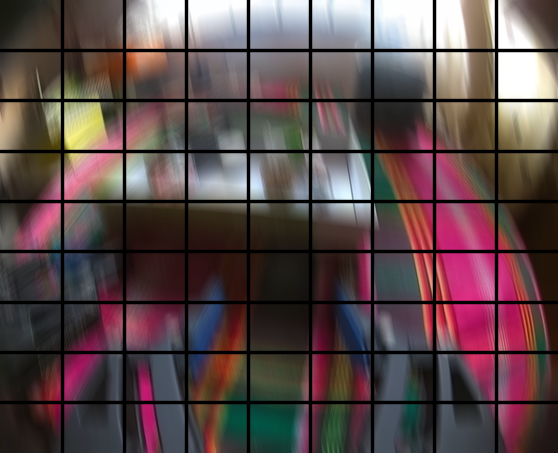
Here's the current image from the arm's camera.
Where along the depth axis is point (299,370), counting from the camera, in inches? 3.8 in.
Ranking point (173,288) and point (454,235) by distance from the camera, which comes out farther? Point (454,235).
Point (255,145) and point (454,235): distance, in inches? 9.4 in.
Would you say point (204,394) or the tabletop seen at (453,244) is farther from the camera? The tabletop seen at (453,244).
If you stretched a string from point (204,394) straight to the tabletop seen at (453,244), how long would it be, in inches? 8.7 in.
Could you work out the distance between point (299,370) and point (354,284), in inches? 2.5 in.
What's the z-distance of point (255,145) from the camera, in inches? 9.5 in.
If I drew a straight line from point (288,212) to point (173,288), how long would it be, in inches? 3.5 in.
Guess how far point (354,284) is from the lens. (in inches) 5.1 in.
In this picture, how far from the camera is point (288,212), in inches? 4.8 in.
